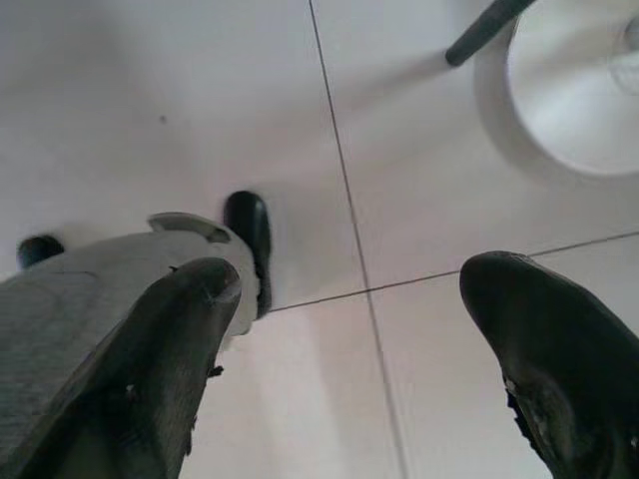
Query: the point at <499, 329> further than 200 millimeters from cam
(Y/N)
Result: N
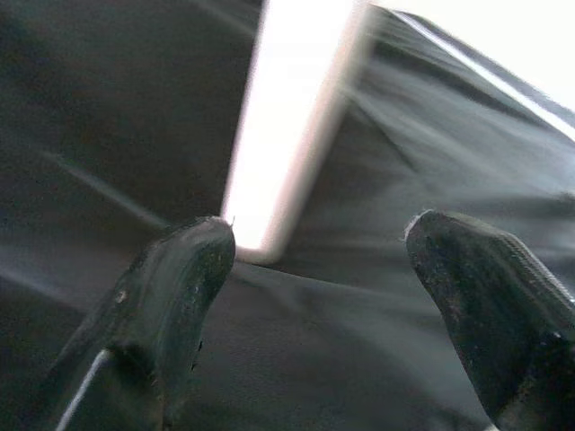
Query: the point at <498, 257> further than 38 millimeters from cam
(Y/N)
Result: Y
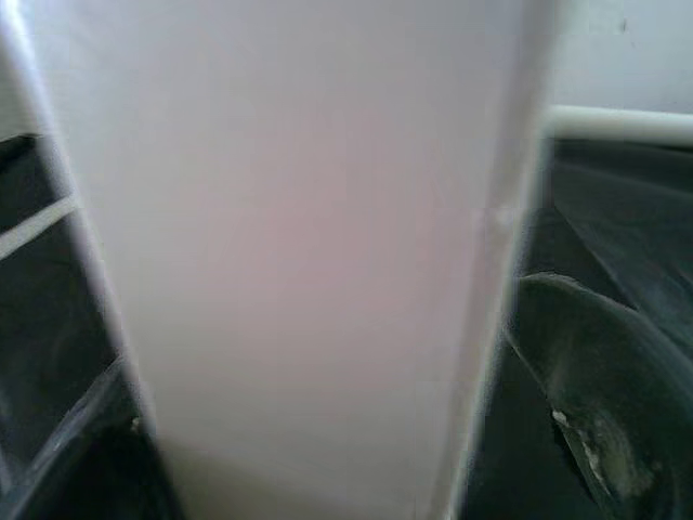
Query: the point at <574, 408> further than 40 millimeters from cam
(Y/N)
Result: Y
